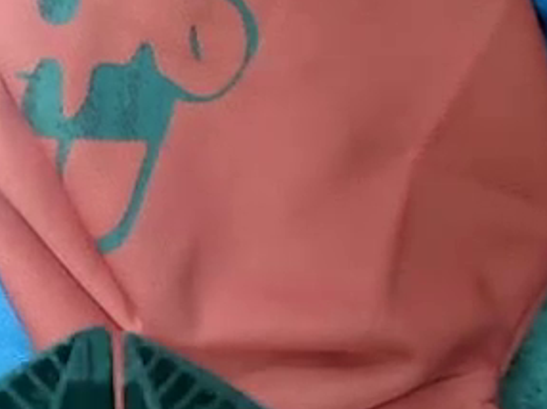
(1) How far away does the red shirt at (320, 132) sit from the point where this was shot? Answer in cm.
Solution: 20.3 cm.
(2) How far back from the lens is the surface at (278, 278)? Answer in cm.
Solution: 19.6 cm.
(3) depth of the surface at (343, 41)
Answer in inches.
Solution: 8.0 in.
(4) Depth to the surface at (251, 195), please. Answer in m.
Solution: 0.199 m.
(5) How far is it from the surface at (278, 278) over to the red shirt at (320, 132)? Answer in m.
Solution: 0.035 m.
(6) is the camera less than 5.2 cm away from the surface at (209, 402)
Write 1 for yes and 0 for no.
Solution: 0
